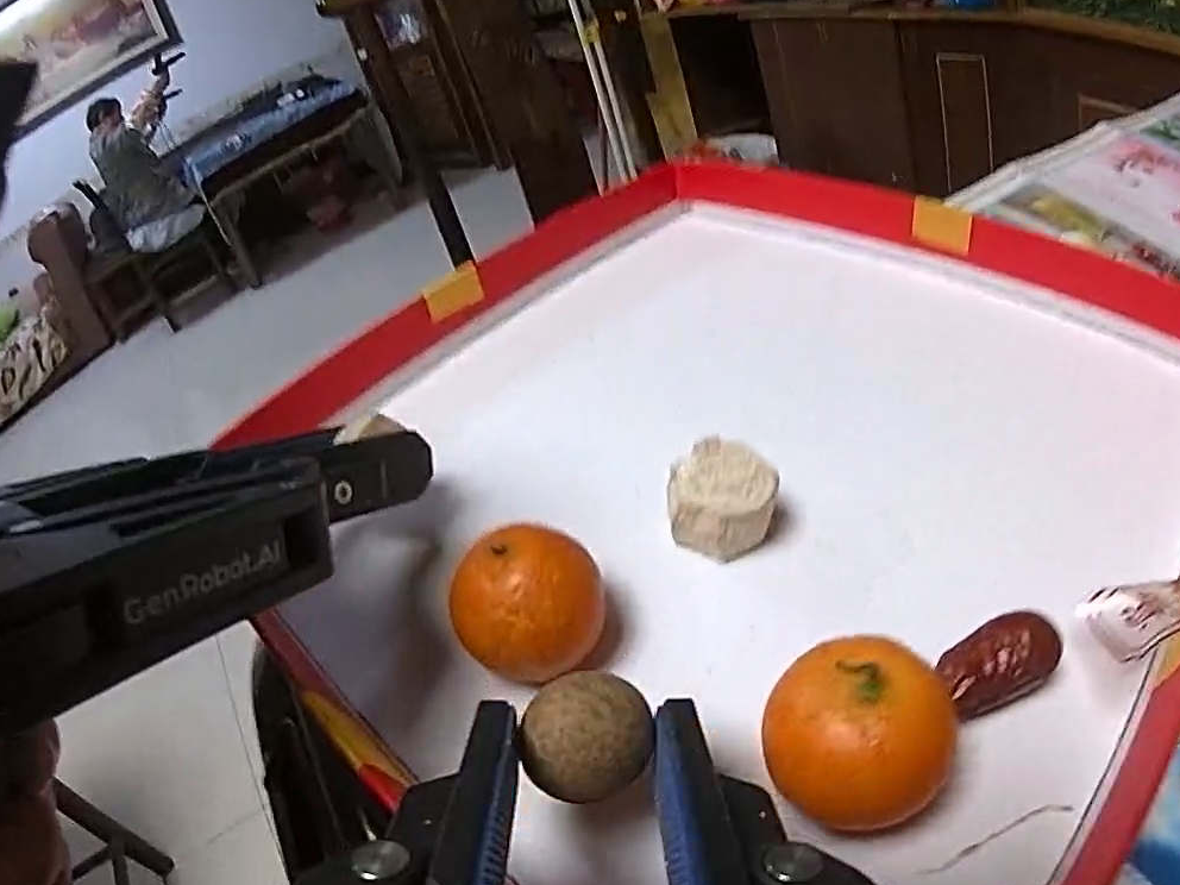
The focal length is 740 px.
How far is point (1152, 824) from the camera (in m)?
0.107
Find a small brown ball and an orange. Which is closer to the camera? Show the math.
Small brown ball: at (585, 736), depth: about 11.3 cm
Orange: at (526, 603), depth: about 14.4 cm
Depths: 11.3 < 14.4
Closer: small brown ball
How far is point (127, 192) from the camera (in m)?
2.796
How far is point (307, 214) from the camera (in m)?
3.417
